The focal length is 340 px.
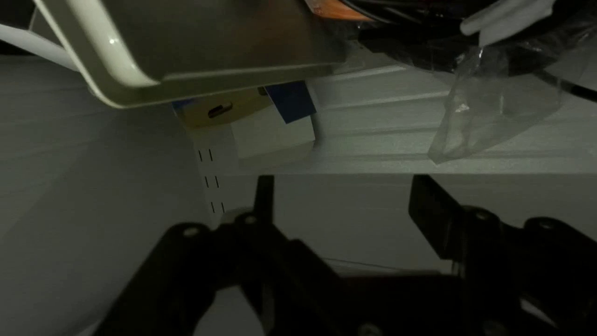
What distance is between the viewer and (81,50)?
5.07 inches

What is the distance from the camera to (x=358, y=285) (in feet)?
0.245

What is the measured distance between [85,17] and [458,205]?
0.162 m

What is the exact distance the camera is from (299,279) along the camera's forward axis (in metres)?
0.082

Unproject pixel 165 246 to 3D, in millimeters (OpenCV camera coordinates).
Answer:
(-39, 22, 99)

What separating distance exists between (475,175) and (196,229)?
0.323 m

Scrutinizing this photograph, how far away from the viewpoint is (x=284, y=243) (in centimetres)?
9.8

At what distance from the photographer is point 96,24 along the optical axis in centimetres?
12.9

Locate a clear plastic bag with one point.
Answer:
(471, 121)

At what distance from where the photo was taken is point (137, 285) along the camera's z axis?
0.276 feet

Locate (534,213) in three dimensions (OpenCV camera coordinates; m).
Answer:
(0.232, 0.044, 0.340)

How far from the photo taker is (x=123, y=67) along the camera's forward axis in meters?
0.136

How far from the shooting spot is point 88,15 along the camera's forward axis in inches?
5.03
